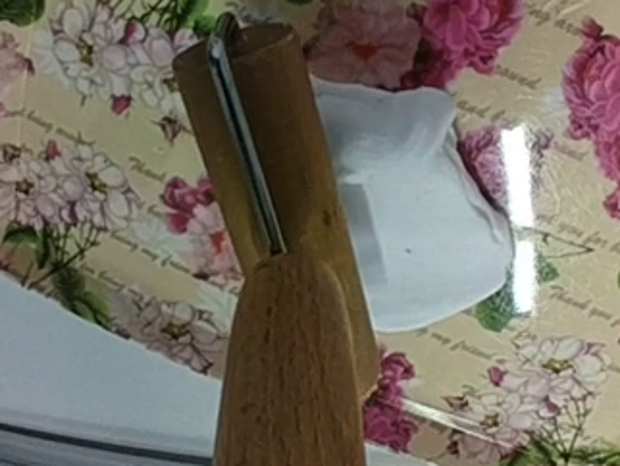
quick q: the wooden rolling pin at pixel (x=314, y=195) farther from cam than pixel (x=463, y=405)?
No.
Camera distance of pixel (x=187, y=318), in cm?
26.3
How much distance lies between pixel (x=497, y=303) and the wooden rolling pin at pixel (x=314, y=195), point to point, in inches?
4.2
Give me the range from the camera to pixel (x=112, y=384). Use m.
0.299
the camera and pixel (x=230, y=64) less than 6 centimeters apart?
No.
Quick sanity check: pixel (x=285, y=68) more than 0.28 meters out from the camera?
No.
